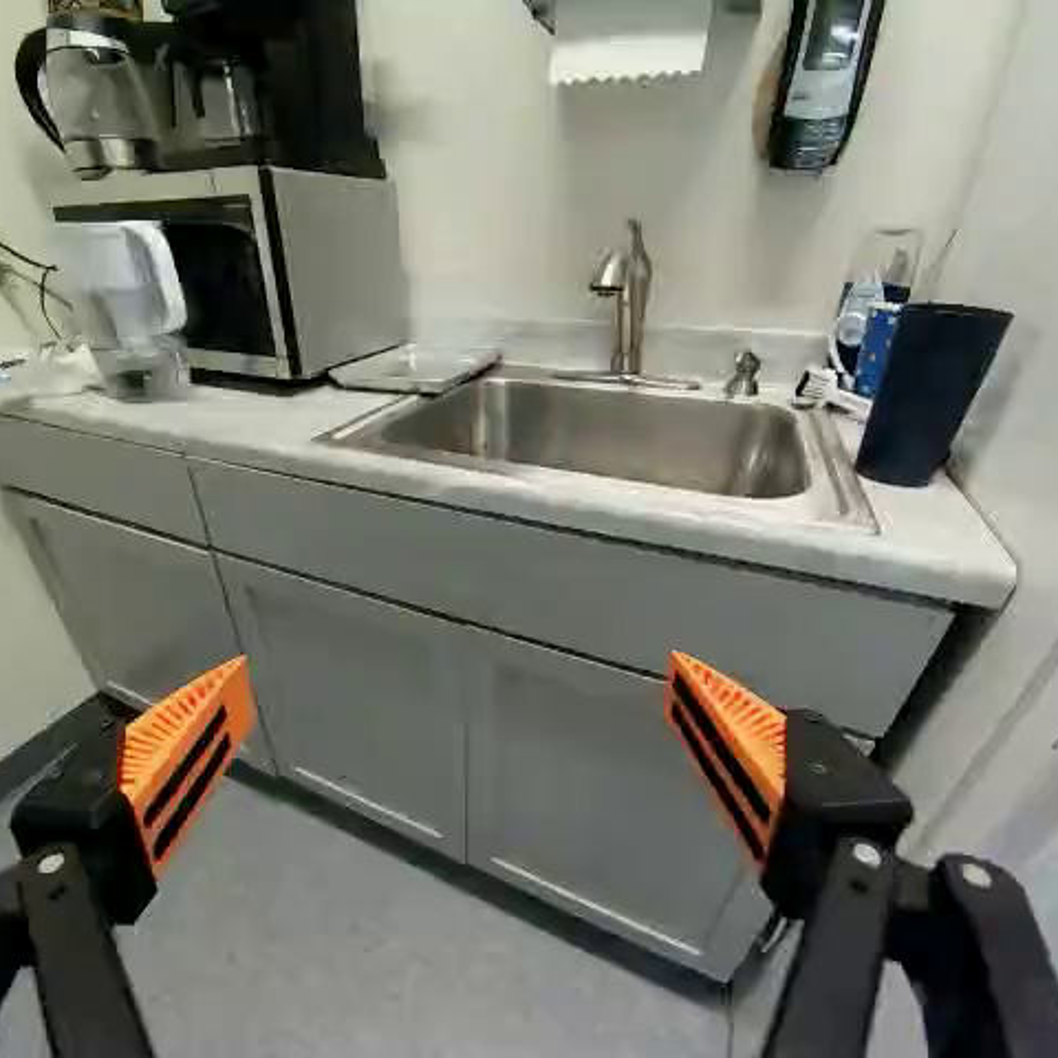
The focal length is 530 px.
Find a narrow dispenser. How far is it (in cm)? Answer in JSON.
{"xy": [825, 76], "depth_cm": 64.2}
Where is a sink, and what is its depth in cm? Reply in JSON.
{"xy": [633, 437], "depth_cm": 88.5}
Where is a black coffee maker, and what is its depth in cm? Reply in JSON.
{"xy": [314, 100], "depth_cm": 76.6}
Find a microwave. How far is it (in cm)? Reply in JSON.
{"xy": [342, 274], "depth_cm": 86.7}
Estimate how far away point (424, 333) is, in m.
1.10
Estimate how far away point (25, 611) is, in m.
1.10
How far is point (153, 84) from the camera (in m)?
0.81
